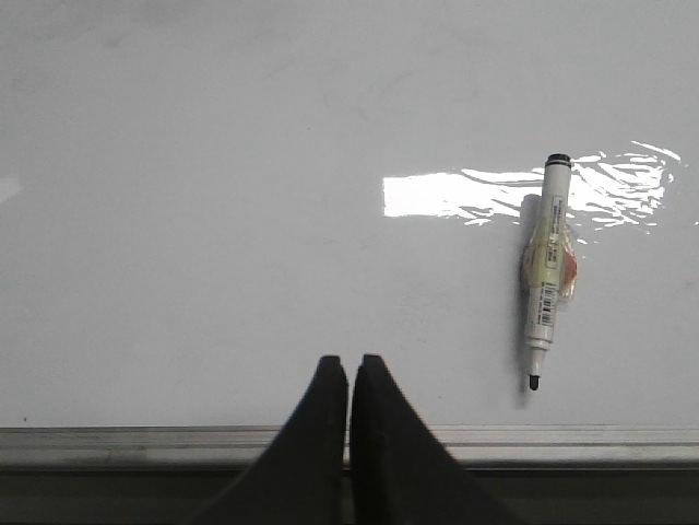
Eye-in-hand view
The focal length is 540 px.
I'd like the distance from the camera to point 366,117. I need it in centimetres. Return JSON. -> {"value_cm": 36.9}
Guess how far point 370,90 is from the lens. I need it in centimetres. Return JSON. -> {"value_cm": 37.8}
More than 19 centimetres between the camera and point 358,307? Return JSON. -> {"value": true}
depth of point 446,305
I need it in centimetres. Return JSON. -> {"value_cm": 31.8}
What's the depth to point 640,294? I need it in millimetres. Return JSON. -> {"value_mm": 321}
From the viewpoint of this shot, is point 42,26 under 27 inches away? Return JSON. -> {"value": true}
